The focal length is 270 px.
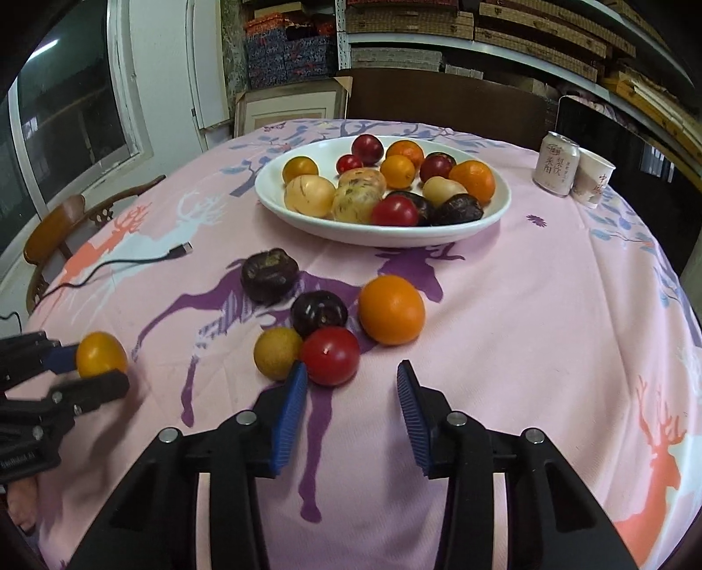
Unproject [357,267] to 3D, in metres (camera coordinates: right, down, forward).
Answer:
(0.003, -0.023, 0.194)

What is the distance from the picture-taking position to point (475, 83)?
28.10 inches

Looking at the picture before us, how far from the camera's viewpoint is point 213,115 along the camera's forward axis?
103.8cm

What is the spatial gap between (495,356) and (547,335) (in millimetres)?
50

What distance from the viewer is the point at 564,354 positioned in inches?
5.42

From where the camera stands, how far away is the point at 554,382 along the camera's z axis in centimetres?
12.6

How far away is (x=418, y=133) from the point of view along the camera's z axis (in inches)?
17.04

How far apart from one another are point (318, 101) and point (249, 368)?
1234 mm

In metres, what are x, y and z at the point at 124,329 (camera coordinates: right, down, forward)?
(-0.185, 0.024, 0.160)

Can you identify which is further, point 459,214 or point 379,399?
point 459,214

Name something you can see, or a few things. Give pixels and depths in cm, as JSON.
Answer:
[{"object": "white oval dish", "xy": [500, 211], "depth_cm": 18.1}, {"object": "red fruit", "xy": [330, 355], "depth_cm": 12.2}]

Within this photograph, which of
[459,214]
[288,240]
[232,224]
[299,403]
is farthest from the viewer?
[232,224]

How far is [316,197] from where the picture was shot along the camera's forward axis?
19.3 cm

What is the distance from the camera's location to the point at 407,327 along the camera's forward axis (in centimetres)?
13.6

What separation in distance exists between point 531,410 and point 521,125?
44.28 inches

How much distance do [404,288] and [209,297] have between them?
14.0 centimetres

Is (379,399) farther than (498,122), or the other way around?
(498,122)

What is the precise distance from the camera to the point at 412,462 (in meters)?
0.108
